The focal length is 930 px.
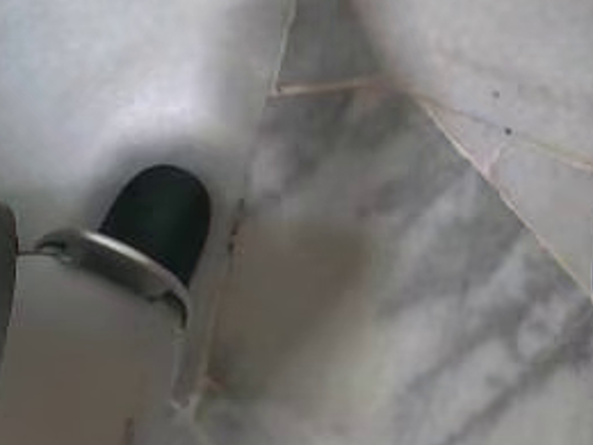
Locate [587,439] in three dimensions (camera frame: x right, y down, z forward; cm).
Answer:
(19.8, 14.8, 65.7)

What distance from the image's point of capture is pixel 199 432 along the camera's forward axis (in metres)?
0.645

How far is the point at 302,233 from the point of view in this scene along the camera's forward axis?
25.06 inches

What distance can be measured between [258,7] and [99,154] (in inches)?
5.83

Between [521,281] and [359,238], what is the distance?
0.115 metres

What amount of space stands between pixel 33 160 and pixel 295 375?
0.766 ft

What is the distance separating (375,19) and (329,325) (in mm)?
211

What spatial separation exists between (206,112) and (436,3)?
173mm

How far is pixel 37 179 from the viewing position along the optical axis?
624 millimetres

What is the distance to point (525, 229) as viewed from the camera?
0.644 m

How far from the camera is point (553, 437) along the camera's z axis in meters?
0.656

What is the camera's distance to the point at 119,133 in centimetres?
62.4

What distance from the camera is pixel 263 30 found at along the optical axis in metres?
0.623

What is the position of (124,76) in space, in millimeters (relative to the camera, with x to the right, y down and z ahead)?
(-118, -100, 621)

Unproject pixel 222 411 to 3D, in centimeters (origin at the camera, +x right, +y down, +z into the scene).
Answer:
(-5.2, 13.1, 64.4)

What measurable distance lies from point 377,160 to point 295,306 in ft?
0.377

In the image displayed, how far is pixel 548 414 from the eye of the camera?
655 mm

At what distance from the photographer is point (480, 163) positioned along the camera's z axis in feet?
2.096
